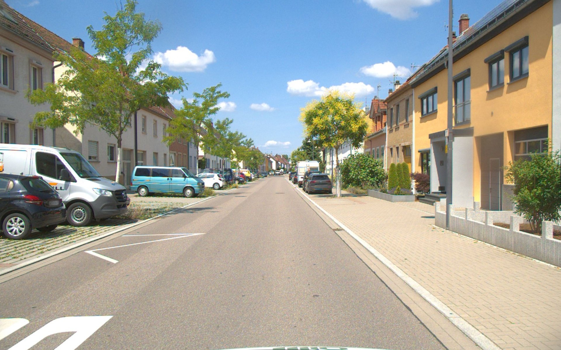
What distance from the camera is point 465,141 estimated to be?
20.1 m

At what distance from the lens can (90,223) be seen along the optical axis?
1352 cm

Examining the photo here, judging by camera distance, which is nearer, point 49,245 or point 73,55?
point 49,245

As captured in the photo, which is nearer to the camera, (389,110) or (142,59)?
(142,59)

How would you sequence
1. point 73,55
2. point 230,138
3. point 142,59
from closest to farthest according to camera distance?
point 73,55
point 142,59
point 230,138

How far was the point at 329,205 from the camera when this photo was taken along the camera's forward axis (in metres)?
22.2

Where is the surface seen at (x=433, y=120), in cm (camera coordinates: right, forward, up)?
(802, 2546, 264)

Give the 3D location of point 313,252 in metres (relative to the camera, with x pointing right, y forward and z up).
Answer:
(0.57, 9.44, -1.54)

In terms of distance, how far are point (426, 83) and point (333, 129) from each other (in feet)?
19.1

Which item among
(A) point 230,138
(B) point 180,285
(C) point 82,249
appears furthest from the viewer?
(A) point 230,138

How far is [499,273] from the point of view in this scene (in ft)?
22.9

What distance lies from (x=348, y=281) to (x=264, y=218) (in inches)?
374

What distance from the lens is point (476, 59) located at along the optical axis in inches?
781

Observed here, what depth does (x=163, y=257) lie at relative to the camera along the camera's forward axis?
8.89 m

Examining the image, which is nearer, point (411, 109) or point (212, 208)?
point (212, 208)

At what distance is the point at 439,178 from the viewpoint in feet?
74.1

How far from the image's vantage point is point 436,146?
2255cm

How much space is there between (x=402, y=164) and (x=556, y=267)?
21.8 meters

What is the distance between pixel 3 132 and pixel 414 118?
73.3 ft

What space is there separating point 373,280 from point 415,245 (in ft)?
10.9

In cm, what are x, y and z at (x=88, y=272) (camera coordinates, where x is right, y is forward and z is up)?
(-324, 779, -158)

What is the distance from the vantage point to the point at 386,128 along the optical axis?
1493 inches

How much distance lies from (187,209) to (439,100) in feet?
45.7
